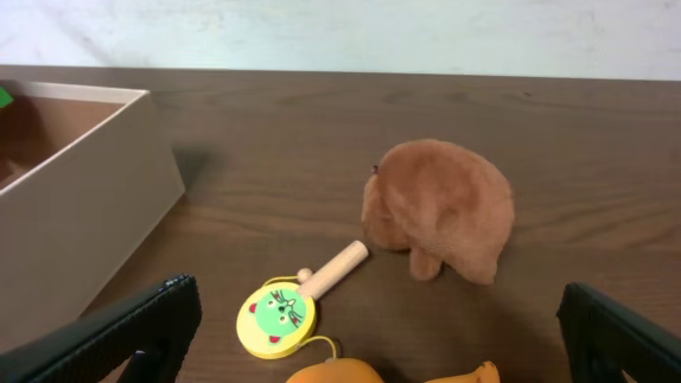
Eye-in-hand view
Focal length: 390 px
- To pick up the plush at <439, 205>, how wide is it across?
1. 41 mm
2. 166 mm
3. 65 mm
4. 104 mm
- 4
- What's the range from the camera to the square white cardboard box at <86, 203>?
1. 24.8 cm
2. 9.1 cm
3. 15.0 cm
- 1
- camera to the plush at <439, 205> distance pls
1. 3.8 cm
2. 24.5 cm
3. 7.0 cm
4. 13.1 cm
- 2
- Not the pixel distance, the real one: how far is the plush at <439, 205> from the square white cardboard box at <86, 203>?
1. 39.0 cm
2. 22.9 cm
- 2
